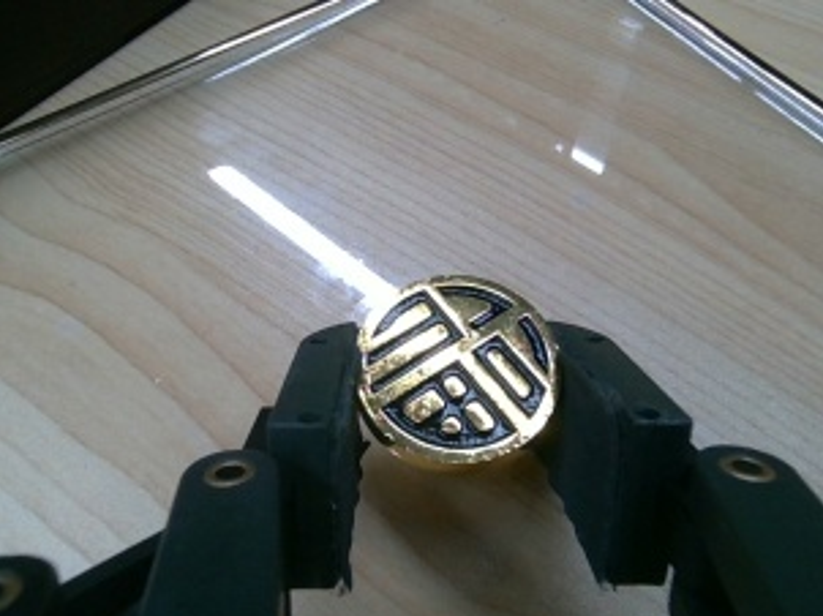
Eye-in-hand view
How wide is the round gold-and-black knob at pixel x=456, y=372, for grasping purposes? Use a full sentence.
=> Width-wise, the round gold-and-black knob at pixel x=456, y=372 comes in at 1.1 inches.
From where this photo was taken, how far away is the round gold-and-black knob at pixel x=456, y=372? Use a full sentence.
=> From where the picture was taken, the round gold-and-black knob at pixel x=456, y=372 is about 3.5 inches away.
